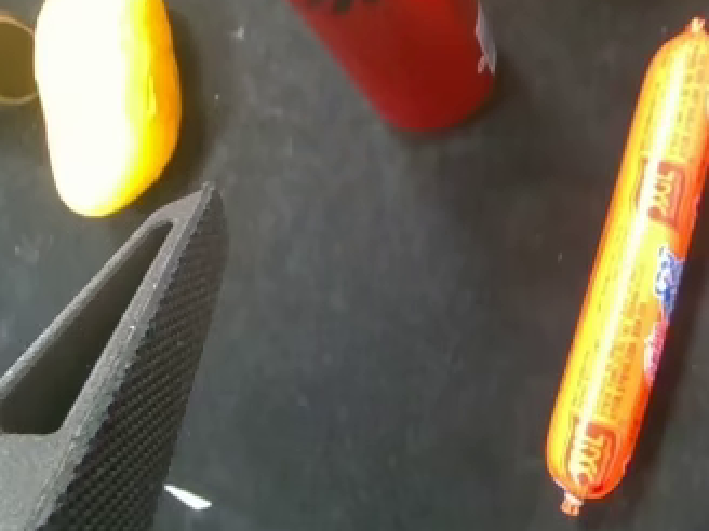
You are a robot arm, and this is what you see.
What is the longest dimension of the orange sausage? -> 17.2 cm
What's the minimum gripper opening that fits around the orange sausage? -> 2.7 cm
